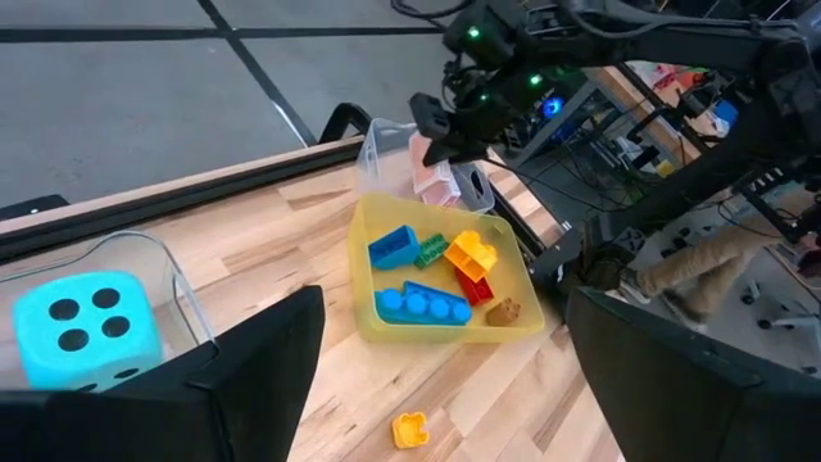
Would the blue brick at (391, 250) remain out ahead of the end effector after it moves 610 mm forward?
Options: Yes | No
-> No
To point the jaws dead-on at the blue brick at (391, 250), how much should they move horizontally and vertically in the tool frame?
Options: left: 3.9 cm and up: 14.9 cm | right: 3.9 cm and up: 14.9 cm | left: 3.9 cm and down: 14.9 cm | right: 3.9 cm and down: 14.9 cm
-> left: 3.9 cm and down: 14.9 cm
